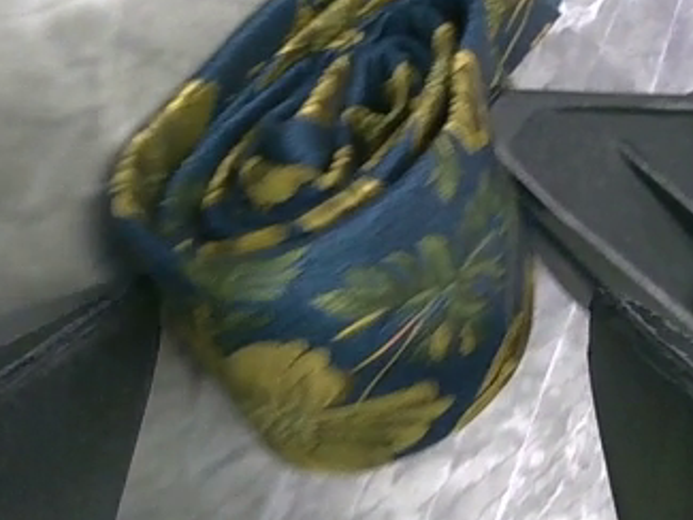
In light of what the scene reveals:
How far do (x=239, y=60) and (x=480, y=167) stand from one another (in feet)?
0.168

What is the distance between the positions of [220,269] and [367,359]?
28 mm

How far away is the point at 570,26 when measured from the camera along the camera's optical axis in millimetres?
256

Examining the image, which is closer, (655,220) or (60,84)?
(60,84)

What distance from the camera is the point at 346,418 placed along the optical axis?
14.3 centimetres

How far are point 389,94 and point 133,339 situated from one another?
0.210 feet

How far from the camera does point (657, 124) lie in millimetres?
184

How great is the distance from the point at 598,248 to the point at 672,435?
0.083 metres

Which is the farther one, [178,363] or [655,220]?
[655,220]

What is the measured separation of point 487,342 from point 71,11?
9.0 cm

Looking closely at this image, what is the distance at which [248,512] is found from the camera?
0.613 ft

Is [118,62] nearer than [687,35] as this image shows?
Yes

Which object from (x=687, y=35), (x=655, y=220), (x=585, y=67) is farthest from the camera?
(x=687, y=35)

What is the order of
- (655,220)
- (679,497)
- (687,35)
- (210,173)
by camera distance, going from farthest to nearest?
(687,35) > (655,220) > (210,173) > (679,497)

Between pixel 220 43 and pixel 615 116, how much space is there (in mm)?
87

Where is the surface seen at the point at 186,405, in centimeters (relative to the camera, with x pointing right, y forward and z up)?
(-3.1, 16.9, -2.8)

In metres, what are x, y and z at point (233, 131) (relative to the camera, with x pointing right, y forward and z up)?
(-0.020, 0.152, 0.024)

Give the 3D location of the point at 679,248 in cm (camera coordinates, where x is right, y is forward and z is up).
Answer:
(7.7, 18.9, 0.3)

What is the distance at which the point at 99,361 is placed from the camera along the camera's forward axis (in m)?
0.127

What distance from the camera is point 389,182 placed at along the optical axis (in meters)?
0.135

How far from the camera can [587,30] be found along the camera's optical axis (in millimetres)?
265

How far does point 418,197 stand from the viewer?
135 millimetres

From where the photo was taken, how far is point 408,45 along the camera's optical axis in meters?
0.160
